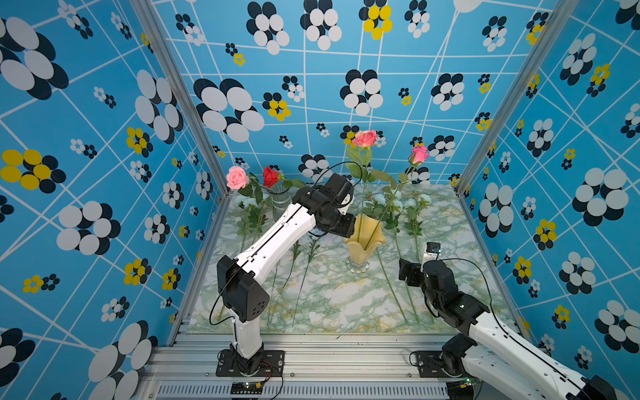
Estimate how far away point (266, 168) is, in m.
0.867
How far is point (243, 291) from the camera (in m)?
0.442
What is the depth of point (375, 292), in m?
0.902
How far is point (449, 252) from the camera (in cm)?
100.4
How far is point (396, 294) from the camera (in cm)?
89.5
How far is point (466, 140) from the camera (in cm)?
105.1
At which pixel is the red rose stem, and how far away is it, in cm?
(271, 177), 85.2 cm
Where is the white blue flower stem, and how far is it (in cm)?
(378, 251), 100.1 cm
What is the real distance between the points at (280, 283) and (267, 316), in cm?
12.1
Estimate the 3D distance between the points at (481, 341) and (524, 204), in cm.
57.8
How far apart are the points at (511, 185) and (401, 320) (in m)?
0.658
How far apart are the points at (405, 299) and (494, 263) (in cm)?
44.7
